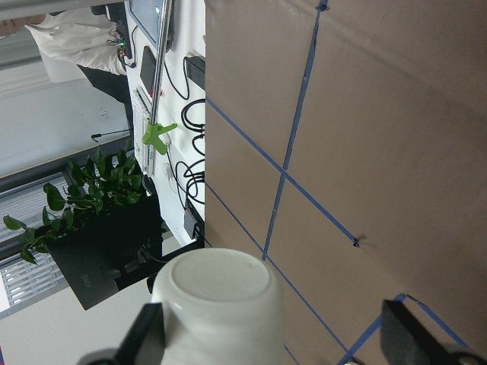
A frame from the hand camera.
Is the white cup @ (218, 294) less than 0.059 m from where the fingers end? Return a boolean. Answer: true
